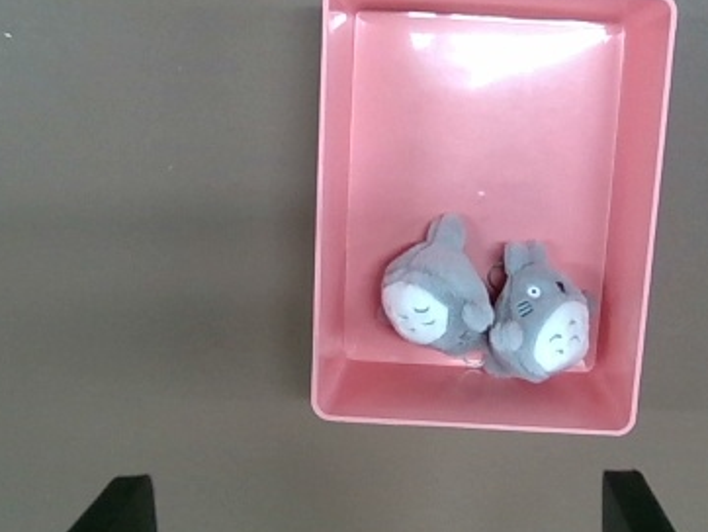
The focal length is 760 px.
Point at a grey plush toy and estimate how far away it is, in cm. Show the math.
Pixel: (435, 296)
Edges: (415, 244), (455, 355)
Apparent size = sqrt((455 - 415)^2 + (355 - 244)^2) = 118 px
Physical size: about 9.2 cm
Depth = focal length * physical size / apparent size = 760 * 9.2 / 118 = 59.3 cm
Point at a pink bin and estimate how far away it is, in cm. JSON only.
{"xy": [505, 108], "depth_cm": 62.1}
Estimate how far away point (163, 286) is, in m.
0.651
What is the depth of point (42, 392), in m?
0.669
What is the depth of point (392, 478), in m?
0.676
